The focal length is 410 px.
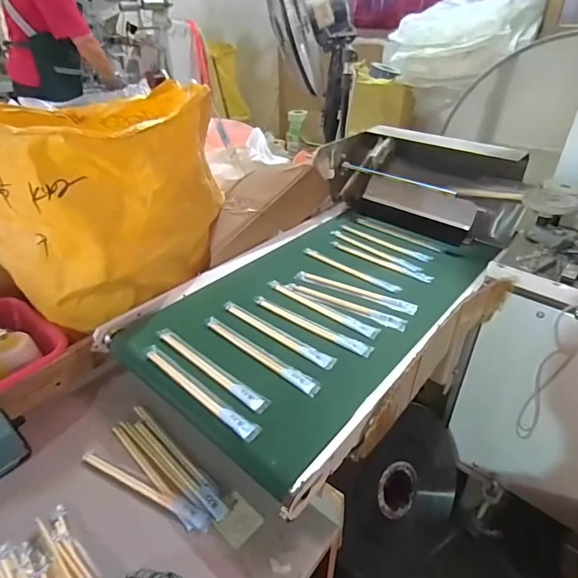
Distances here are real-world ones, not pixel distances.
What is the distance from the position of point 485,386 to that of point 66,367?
2.810 ft

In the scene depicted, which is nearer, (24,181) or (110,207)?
(24,181)

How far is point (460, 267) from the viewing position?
808 millimetres

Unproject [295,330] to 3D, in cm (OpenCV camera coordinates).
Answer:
(1.0, 6.7, 65.8)

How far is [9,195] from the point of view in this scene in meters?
0.57

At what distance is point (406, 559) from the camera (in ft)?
2.93

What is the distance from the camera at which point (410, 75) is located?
219.2cm

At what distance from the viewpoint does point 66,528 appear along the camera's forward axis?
1.698 ft

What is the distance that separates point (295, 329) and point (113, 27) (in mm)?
2505

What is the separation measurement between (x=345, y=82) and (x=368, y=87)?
1.53 meters

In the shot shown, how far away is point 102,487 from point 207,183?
502 mm

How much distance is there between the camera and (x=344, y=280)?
2.562 feet

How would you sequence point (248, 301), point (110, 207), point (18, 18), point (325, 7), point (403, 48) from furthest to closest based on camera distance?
point (403, 48)
point (18, 18)
point (325, 7)
point (248, 301)
point (110, 207)

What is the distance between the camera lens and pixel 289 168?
0.92 meters

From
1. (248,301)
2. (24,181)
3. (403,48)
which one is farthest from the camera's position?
(403,48)

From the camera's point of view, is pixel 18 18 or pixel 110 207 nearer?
pixel 110 207

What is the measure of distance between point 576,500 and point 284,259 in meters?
0.78

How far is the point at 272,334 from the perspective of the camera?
25.47 inches

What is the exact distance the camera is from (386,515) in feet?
2.78

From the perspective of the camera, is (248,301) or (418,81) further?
(418,81)

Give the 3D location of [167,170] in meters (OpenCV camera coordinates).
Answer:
(-0.190, -0.186, 0.640)

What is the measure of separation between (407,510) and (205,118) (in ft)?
2.87

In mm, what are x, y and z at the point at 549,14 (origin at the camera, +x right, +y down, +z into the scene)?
(1222, -1289, 1923)
